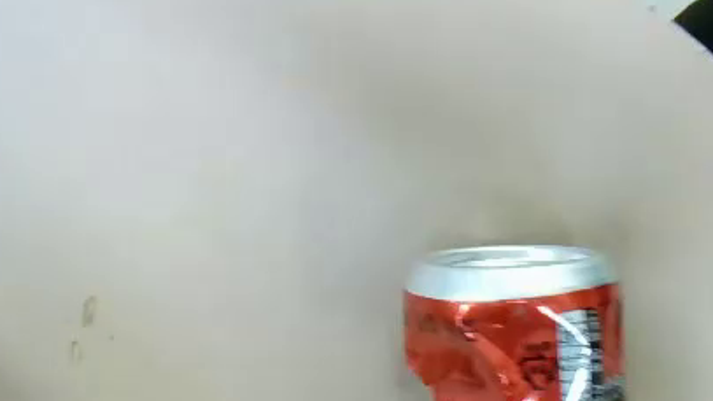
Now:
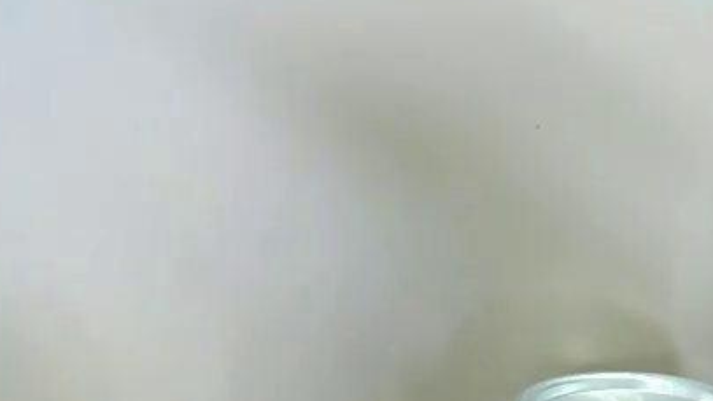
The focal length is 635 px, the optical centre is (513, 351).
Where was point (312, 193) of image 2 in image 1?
[264, 110]
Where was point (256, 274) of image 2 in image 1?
[220, 174]
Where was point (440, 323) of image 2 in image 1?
[364, 208]
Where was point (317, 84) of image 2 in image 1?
[269, 27]
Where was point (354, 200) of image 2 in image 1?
[296, 114]
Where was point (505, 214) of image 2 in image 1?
[415, 121]
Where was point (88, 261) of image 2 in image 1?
[88, 173]
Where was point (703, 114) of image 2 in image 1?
[581, 37]
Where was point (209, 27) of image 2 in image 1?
out of view
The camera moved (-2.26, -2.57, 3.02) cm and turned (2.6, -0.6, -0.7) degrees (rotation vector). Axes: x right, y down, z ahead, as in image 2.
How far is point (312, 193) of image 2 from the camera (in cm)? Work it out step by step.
Same point in image 1: (264, 110)
Lens distortion: too large to triangulate
Depth by eye ≈ 13.0 cm
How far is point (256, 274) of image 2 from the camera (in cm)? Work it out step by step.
Same point in image 1: (220, 174)
Lens distortion: too large to triangulate
Depth by eye ≈ 13.2 cm
